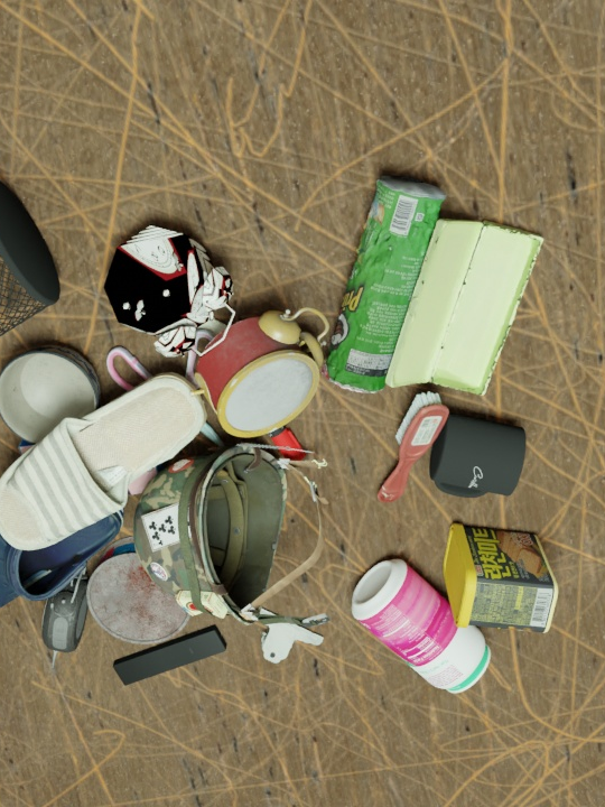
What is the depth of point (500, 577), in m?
1.133
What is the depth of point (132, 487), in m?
1.185
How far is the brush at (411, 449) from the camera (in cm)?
115.3
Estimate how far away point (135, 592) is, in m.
1.240
